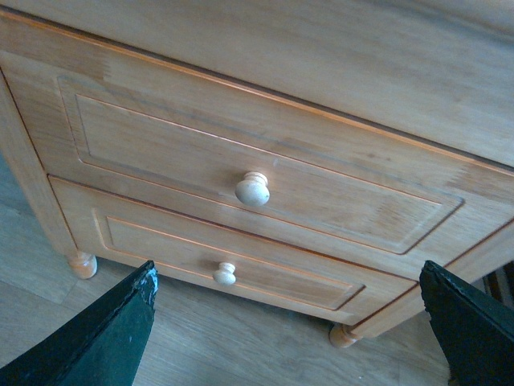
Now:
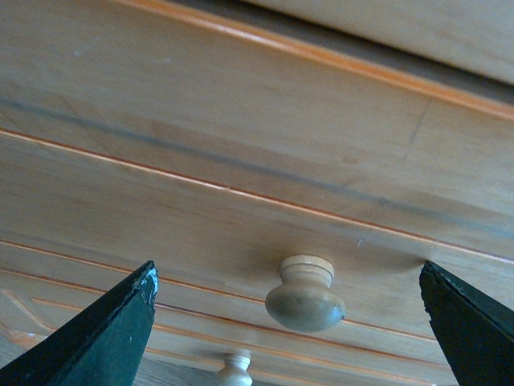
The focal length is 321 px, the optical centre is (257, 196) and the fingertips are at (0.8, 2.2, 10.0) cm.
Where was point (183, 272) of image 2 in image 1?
[198, 186]
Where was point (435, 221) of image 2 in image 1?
[300, 151]
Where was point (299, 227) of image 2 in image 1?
[249, 156]
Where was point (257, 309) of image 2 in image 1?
[236, 213]
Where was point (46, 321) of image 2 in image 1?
[107, 240]
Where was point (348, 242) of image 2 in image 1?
[270, 163]
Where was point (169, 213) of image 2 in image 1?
[195, 149]
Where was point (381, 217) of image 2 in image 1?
[279, 150]
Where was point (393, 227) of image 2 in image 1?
[286, 155]
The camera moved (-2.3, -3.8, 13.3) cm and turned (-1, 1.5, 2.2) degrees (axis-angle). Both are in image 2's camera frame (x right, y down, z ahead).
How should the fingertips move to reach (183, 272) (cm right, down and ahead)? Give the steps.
Match in image 1: (198, 186)
Lens distortion: small
With the camera's turn undone = (198, 186) rotated by (1, -1.5, -2.2) degrees = (189, 183)
Shift in y = 183 - 272 = -89 px
Pixels from centre = 183 - 196 = -13 px
Depth = (focal length * move down - pixels from centre * move ahead) / shift = (321 * (-3.8) - (-13) * 13.3) / (-89) = (-1219.8 - (-172.9)) / (-89) = -1046.9 / (-89) = 11.8 cm
Right of the camera = (x - centre x) * depth / focal length = (183 - 257) * 11.8 / 321 = -2.7 cm
Down from the camera = (y - centre y) * depth / focal length = (272 - 196) * 11.8 / 321 = 2.8 cm
Offset = (right, down, depth) - fingertips = (-2.7, 2.8, 11.8) - (0.8, 2.2, 10.0) = (-3.5, 0.6, 1.8) cm
Is that point where the fingertips would close? maybe
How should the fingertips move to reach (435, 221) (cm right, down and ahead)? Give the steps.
Match in image 1: (300, 151)
Lens distortion: small
With the camera's turn undone = (300, 151) rotated by (1, -1.5, -2.2) degrees = (290, 144)
Shift in x = 290 - 435 = -145 px
Pixels from centre = 290 - 257 = 33 px
Depth = (focal length * move right - pixels from centre * move ahead) / shift = (321 * (-2.3) - 33 * 13.3) / (-145) = (-738.3 - 438.9) / (-145) = -1177.2 / (-145) = 8.1 cm
Right of the camera = (x - centre x) * depth / focal length = (435 - 257) * 8.1 / 321 = 4.5 cm
Down from the camera = (y - centre y) * depth / focal length = (221 - 196) * 8.1 / 321 = 0.6 cm
Offset = (right, down, depth) - fingertips = (4.5, 0.6, 8.1) - (0.8, 2.2, 10.0) = (3.7, -1.6, -1.9) cm
Is that point where the fingertips would close? no
